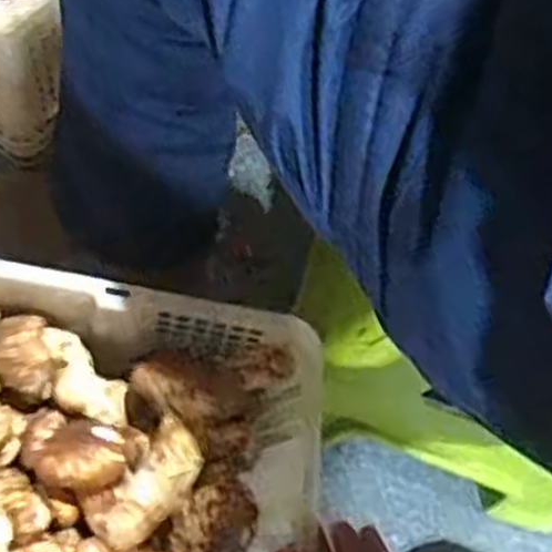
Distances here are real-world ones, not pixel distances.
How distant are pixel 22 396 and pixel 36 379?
27 mm

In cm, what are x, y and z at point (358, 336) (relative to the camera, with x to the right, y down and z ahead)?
(5.2, 3.7, 60.4)

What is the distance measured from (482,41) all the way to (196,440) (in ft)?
1.276

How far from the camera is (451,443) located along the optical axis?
0.731 metres

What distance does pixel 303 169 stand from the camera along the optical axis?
443 mm

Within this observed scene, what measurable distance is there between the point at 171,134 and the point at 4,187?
0.811 feet

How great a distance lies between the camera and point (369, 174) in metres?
0.416

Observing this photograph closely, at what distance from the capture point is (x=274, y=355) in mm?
671

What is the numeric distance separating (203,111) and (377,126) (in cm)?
22.2

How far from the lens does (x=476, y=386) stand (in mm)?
423

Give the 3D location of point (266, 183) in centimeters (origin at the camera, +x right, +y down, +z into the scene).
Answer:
(-0.9, -9.4, 86.8)

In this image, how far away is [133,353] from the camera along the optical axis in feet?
2.378

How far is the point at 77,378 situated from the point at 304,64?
0.361 m

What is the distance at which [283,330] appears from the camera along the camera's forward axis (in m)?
0.666

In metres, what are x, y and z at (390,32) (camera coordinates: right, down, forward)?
(0.053, -0.112, 0.395)

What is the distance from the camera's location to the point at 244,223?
859 mm

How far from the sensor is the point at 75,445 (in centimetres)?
64.2
